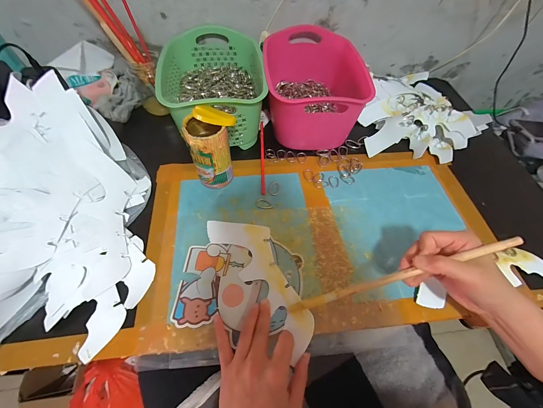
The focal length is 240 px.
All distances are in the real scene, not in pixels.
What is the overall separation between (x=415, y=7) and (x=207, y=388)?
0.831m

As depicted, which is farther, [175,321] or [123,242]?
[123,242]

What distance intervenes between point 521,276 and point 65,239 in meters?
0.683

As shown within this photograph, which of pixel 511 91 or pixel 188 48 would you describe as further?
pixel 511 91

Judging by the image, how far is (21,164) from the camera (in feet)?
1.115

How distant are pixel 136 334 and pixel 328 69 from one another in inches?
25.28

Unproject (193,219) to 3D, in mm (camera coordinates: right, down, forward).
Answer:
(-131, 26, 407)

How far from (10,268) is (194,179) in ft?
0.886

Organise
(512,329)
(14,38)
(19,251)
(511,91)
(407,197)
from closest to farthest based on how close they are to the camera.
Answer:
(512,329), (19,251), (407,197), (14,38), (511,91)

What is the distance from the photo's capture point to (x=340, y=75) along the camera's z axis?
22.34 inches

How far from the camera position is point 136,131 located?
22.10 inches

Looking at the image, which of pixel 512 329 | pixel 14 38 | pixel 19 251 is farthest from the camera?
pixel 14 38

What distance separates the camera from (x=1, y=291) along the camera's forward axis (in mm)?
296

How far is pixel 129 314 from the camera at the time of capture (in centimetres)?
32.6

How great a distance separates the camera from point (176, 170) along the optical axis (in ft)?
1.522

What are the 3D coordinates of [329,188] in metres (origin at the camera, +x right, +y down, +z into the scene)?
(0.110, -0.028, 0.458)

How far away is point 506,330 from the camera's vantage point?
0.894 ft

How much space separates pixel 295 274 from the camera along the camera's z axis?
36.5cm

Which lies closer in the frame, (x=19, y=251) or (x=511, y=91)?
(x=19, y=251)

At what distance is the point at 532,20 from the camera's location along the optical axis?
59.6 cm

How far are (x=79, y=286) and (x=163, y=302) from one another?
0.107 m

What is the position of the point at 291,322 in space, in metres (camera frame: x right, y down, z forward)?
(0.027, 0.161, 0.329)

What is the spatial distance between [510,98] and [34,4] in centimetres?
127.4
